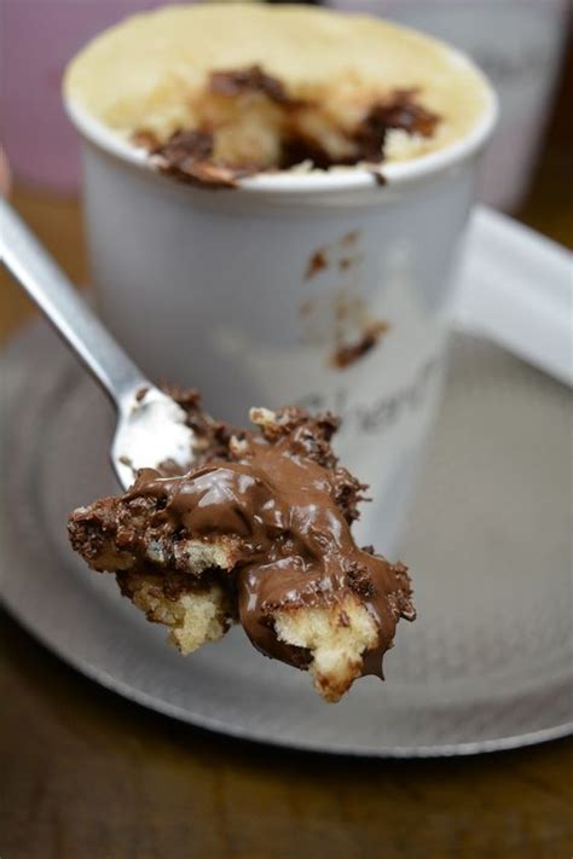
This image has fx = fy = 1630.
Depth-wise, of point (x=271, y=522) and the mug rim, the nearer is point (x=271, y=522).
Point (x=209, y=547) is at a depth of 266 millimeters.
The estimated depth of point (x=215, y=267) from the camera is 325 millimeters.
